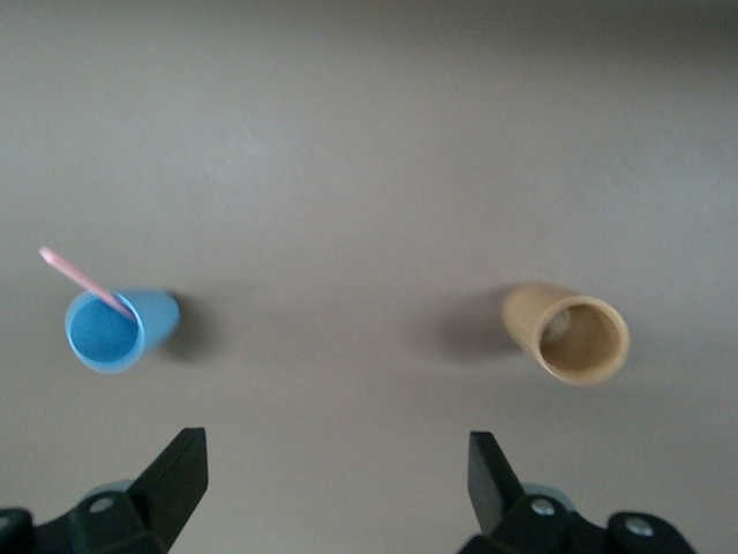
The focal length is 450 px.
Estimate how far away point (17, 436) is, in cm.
57.7
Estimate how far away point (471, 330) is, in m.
0.528
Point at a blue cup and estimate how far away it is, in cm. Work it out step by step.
Location: (108, 343)
Edges: (120, 289), (126, 369)
Size in the image = √((126 − 120)² + (369 − 289)²) = 80 px
Actual size ≈ 8.0 cm
Depth = focal length × actual size / size in the image = 450 × 8.0 / 80 = 45.0 cm
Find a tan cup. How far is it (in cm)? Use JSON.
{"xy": [574, 334], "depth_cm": 48.8}
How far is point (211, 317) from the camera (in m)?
0.543
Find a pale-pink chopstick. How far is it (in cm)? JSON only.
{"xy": [54, 260], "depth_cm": 40.0}
